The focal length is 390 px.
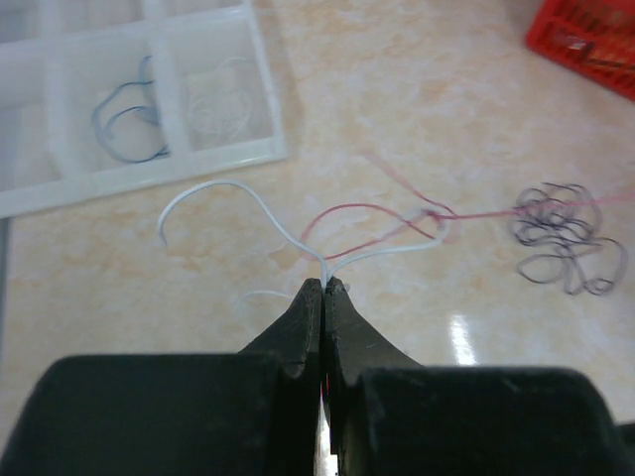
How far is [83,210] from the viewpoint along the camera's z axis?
47.4 centimetres

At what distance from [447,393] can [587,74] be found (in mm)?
675

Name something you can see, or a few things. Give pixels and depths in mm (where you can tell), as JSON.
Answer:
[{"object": "red wire", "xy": [353, 205]}, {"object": "small knot", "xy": [436, 214], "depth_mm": 486}, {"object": "pale wire", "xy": [220, 99]}, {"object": "white wire", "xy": [230, 182]}, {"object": "blue wire", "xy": [130, 121]}]

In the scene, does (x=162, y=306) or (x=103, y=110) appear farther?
(x=103, y=110)

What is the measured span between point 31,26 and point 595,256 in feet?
2.68

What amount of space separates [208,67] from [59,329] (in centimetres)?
37.8

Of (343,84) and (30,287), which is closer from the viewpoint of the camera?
(30,287)

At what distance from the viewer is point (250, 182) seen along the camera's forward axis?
1.613 ft

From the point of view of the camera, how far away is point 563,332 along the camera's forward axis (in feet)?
1.47

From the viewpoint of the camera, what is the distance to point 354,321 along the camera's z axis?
0.325 feet

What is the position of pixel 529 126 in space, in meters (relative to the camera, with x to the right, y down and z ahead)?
(0.284, -0.154, 0.528)

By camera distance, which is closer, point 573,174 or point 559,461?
point 559,461

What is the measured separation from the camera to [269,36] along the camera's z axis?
1.838 ft

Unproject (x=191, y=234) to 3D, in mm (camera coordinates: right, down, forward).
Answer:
(-158, -5, 469)

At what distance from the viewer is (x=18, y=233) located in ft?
1.52

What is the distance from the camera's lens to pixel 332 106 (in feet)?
1.73

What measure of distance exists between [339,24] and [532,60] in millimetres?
287

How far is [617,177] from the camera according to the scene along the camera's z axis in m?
0.51
